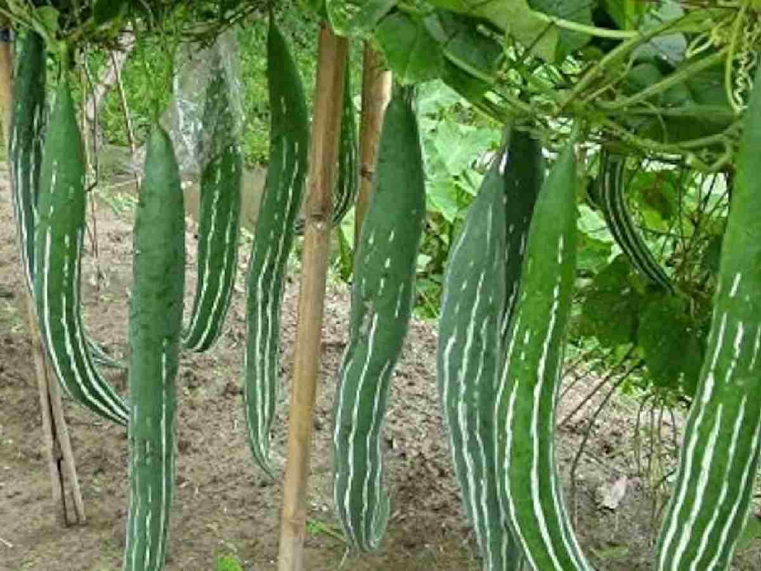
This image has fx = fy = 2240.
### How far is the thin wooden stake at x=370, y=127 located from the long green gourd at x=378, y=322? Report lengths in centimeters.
Roughly 93.5 centimeters.

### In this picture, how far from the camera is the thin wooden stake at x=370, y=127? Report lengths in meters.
Roughly 3.403 meters.

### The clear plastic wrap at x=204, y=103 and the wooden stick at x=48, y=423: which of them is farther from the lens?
The wooden stick.

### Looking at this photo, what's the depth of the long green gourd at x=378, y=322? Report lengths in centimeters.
Roughly 251.1 centimeters.

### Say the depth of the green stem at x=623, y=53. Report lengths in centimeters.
Roughly 220.6 centimeters.

